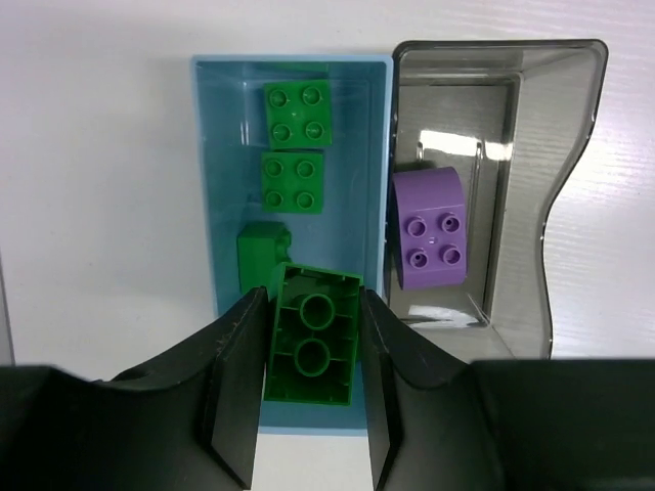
Q: If you compare how far the blue bin near x=342, y=239 and the lime-green brick near x=264, y=240 are from the gripper's fingertips, which one is closer?
A: the lime-green brick
Q: Which of the green brick near x=299, y=106 and the purple brick near x=431, y=255 is the more distant one from the gripper's fingertips?
A: the green brick
